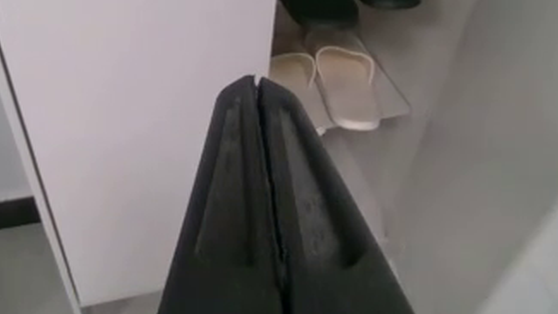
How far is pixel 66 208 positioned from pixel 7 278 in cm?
39.7

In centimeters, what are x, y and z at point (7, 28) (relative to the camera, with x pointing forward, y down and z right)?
(49.2, -12.0, -25.4)

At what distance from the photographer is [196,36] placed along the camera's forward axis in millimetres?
569

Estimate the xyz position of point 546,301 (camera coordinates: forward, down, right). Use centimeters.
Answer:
(116.3, 27.4, 50.6)

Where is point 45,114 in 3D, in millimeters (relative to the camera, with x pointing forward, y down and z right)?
(587, -46, -256)

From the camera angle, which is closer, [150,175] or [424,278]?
[150,175]

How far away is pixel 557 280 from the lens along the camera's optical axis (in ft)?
3.915

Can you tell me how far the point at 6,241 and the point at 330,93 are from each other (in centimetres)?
69.2

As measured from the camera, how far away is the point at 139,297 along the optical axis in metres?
1.016

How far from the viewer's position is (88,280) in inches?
34.15

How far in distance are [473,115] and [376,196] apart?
0.310 meters

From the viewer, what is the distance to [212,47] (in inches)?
23.00

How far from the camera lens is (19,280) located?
3.326ft

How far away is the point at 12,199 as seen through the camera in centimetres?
104.8

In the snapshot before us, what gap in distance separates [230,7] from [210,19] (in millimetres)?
24

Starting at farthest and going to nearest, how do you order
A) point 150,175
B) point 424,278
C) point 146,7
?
point 424,278
point 150,175
point 146,7

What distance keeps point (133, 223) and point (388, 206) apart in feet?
1.503

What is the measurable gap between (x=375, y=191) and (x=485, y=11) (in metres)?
0.420

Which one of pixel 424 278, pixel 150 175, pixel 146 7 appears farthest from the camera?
pixel 424 278

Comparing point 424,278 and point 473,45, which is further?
point 424,278

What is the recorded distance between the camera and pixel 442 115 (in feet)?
2.712

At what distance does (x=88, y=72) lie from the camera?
56.1 centimetres
